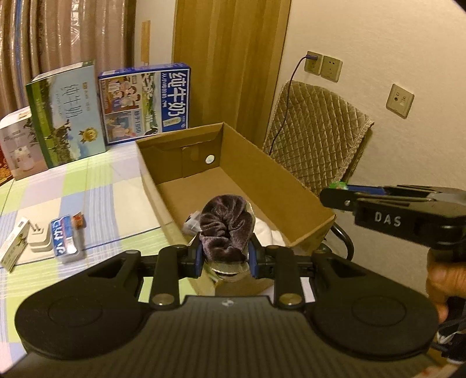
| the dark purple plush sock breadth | 31 mm. |
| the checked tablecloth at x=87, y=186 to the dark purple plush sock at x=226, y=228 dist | 478 mm. |
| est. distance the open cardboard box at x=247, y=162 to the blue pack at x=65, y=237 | 397 mm. |
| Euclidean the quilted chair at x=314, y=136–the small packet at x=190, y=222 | 595 mm. |
